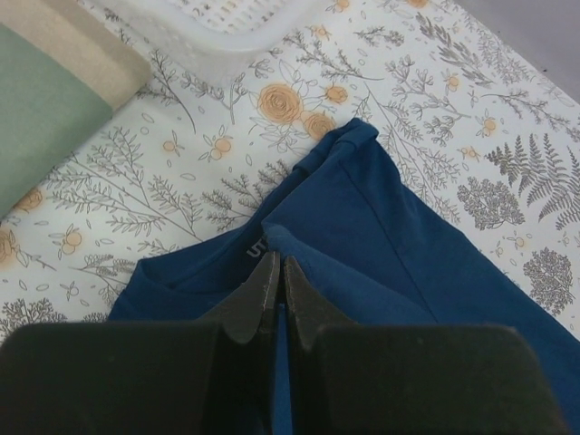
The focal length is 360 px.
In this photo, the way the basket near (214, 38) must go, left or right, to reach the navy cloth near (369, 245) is right.
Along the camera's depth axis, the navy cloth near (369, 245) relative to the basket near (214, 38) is farther.
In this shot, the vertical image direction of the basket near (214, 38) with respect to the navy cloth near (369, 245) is up.
